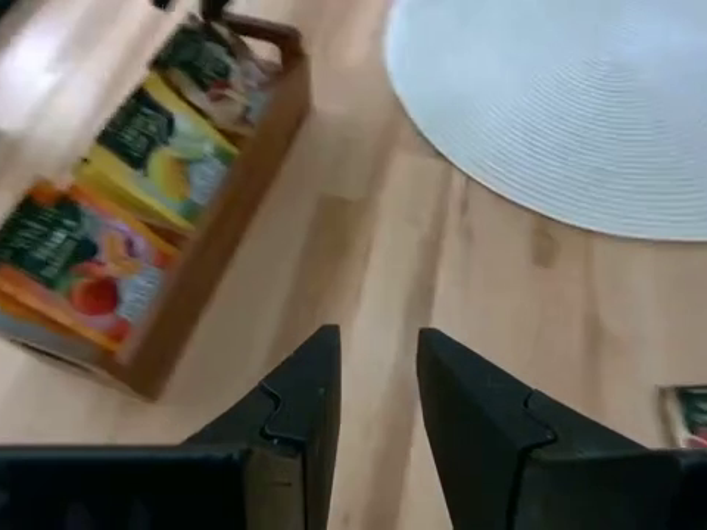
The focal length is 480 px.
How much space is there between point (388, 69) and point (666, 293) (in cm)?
25.8

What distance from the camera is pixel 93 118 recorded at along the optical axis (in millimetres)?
357

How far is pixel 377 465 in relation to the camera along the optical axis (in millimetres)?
244

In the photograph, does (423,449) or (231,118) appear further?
(231,118)

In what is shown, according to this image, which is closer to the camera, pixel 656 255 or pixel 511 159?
pixel 656 255

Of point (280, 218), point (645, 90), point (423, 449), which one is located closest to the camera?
point (423, 449)

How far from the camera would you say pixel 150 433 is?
0.25m

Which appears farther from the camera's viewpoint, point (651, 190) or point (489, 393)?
point (651, 190)

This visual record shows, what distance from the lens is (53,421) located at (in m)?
0.25

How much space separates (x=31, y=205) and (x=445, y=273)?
23.0cm

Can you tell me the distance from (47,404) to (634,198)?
0.39 meters

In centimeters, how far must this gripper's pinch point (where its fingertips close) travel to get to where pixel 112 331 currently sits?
17.9

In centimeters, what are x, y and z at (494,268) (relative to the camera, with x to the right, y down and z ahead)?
(8.8, 0.2, 30.1)

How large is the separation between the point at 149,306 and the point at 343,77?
0.808ft

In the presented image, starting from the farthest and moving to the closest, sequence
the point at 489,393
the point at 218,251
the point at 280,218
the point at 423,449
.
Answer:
1. the point at 280,218
2. the point at 218,251
3. the point at 423,449
4. the point at 489,393

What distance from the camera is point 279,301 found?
288mm

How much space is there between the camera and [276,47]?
34.5 cm

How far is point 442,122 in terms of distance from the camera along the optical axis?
359mm

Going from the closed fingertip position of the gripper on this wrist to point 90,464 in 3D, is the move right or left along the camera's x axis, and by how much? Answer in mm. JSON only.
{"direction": "left", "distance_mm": 27}

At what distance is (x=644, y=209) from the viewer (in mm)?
323

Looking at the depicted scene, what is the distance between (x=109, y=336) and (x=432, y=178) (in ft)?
0.74

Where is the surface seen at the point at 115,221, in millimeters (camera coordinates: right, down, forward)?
(-126, -23, 249)

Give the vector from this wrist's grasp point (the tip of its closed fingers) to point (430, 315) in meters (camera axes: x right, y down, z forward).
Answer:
(0.038, 0.010, 0.175)

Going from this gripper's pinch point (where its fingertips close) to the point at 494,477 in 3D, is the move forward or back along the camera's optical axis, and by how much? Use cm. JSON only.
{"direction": "back", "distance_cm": 4.3}

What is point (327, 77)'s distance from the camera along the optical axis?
0.38 meters

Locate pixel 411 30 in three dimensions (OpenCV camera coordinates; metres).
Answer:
(0.050, -0.202, 0.411)

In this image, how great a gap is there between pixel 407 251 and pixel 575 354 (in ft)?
0.38
